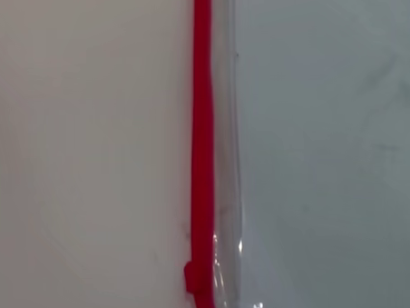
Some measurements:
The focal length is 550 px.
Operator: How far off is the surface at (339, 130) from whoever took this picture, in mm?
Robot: 288mm
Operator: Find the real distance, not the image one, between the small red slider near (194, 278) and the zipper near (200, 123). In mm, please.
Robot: 73mm
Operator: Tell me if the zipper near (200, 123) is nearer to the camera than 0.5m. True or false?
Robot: true
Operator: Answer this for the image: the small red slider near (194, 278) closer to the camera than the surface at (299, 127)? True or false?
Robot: true
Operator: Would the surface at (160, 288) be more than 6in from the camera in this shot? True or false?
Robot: true
